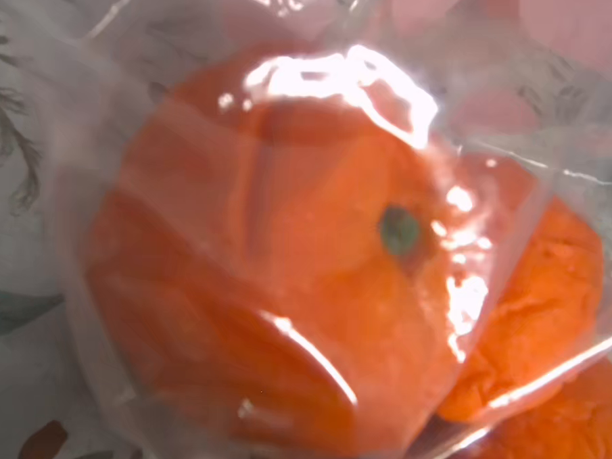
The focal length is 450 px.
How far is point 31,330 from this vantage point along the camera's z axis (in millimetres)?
103

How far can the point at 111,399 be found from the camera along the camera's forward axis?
11.1 cm

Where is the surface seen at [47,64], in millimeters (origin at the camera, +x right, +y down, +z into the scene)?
(-61, -36, 106)

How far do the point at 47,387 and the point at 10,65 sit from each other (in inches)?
2.75

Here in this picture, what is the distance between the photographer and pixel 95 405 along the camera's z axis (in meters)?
0.109

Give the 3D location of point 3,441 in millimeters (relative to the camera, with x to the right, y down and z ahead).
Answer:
(-68, 44, 100)

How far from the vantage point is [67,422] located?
0.107 m

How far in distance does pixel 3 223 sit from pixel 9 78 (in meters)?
0.031

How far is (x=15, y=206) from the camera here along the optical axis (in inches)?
4.01

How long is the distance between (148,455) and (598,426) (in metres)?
0.113

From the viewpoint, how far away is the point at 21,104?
0.337 ft

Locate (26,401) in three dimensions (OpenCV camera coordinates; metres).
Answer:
(-0.064, 0.037, 0.102)

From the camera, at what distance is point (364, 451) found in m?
0.084

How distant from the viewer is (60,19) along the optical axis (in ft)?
0.350

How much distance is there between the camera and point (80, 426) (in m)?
0.108
